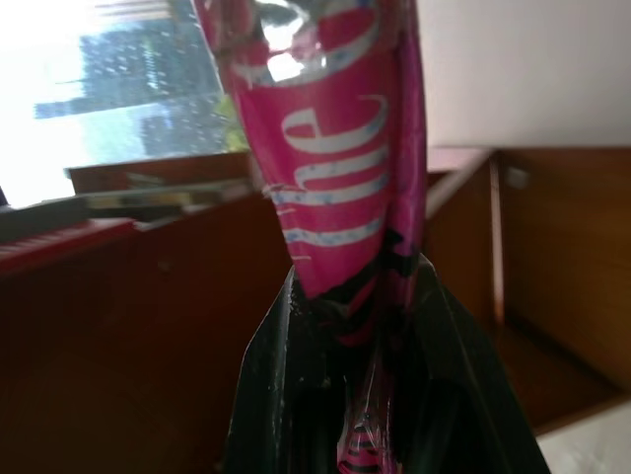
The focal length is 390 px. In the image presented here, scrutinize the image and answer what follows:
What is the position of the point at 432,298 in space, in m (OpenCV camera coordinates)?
(0.020, 0.010, 0.067)

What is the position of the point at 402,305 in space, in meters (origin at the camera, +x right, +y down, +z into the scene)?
(0.015, 0.012, 0.067)

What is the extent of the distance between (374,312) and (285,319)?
15 millimetres

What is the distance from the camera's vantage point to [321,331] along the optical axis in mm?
67

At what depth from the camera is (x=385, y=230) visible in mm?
62

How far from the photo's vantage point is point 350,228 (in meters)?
0.06

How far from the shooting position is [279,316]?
65 mm

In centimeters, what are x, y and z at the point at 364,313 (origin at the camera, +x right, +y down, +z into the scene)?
(0.8, 1.3, 6.7)

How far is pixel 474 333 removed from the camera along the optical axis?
6.5 centimetres

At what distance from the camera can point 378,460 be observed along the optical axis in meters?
0.08

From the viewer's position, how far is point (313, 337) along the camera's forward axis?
0.206ft

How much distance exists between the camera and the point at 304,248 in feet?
0.21

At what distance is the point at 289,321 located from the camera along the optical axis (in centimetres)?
6.4
